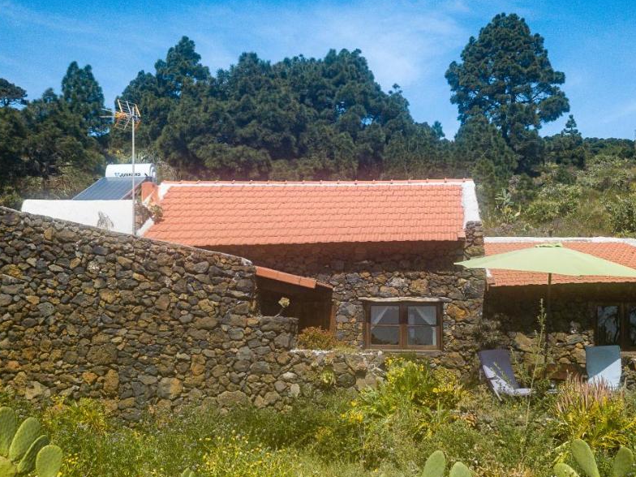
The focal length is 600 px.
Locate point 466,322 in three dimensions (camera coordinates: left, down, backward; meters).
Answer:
(-3.19, 1.79, -12.63)

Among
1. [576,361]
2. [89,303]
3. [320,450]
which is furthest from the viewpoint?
[576,361]

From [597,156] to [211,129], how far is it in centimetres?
2439

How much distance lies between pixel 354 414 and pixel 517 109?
39.2 m

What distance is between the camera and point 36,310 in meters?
9.55

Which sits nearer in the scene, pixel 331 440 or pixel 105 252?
pixel 331 440

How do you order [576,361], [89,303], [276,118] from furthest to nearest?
[276,118]
[576,361]
[89,303]

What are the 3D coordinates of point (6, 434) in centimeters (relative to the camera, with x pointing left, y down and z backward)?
(194, 123, -390)

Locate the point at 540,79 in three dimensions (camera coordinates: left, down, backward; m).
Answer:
(-16.85, -11.98, -44.95)

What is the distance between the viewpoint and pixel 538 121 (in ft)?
142

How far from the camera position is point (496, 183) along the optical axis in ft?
103

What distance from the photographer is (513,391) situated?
9.91 meters

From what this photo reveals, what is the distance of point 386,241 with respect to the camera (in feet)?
42.0

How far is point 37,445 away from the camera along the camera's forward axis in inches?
174

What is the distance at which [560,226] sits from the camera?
80.0 ft

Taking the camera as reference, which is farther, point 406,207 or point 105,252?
point 406,207

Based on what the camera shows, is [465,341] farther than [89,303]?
Yes

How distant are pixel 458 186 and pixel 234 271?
7200 mm

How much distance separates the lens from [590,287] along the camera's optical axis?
1208cm

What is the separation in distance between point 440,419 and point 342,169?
1152 inches

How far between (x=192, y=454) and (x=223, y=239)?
700cm

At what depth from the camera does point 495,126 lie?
139 feet

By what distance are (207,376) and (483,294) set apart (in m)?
6.11
